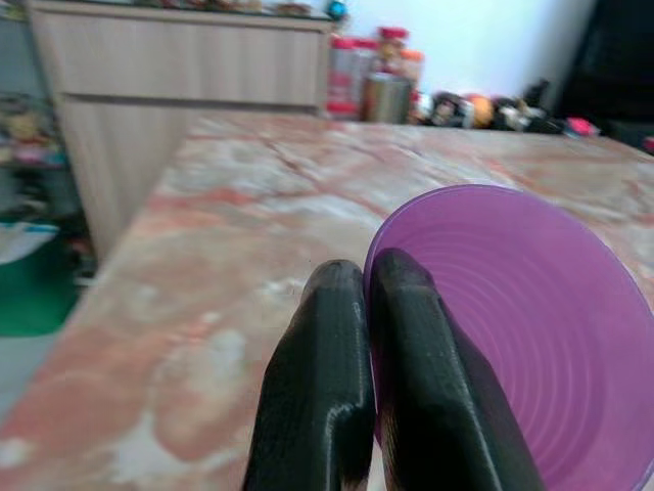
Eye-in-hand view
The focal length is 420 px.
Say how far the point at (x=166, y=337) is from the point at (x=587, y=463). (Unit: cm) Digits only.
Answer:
26.4
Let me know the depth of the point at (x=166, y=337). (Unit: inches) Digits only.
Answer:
11.6
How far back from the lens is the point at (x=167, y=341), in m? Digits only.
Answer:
0.291
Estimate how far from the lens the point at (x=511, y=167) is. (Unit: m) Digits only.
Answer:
0.697
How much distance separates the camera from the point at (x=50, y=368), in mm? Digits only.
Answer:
262
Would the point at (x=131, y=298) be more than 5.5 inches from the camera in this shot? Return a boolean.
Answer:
true
